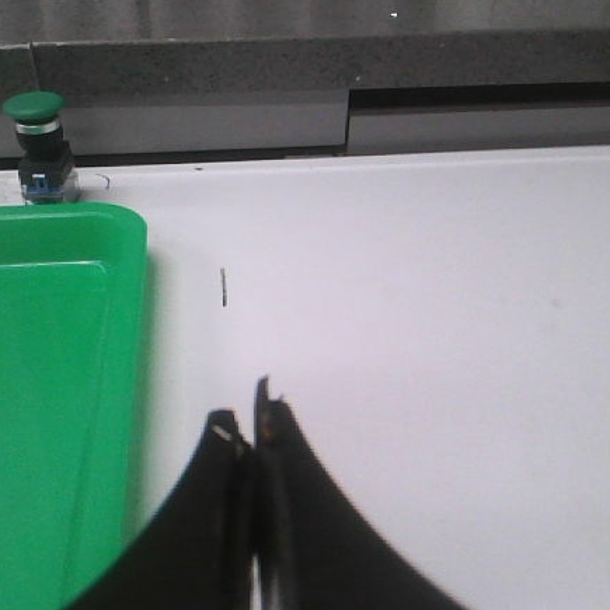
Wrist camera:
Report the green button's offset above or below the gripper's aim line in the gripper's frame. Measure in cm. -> 1.5 cm up
